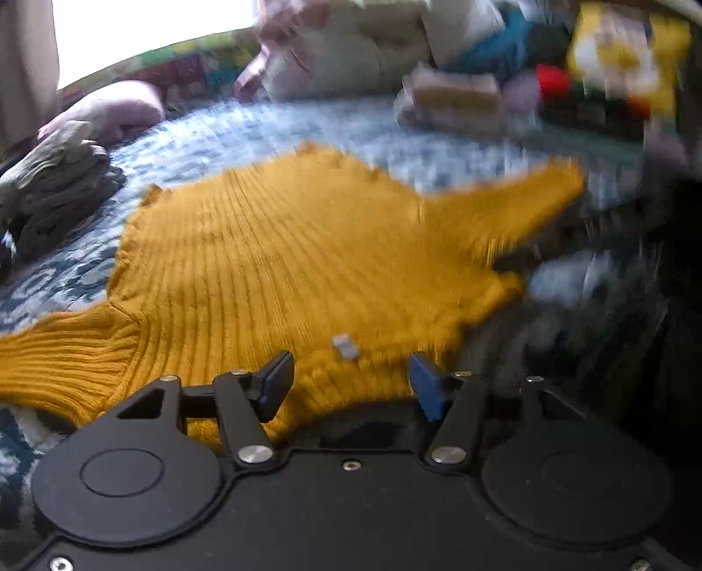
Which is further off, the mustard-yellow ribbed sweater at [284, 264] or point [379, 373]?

mustard-yellow ribbed sweater at [284, 264]

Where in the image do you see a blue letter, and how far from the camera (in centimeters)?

not in this picture

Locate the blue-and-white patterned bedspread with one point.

[263, 132]

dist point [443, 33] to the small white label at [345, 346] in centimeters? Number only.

107.5

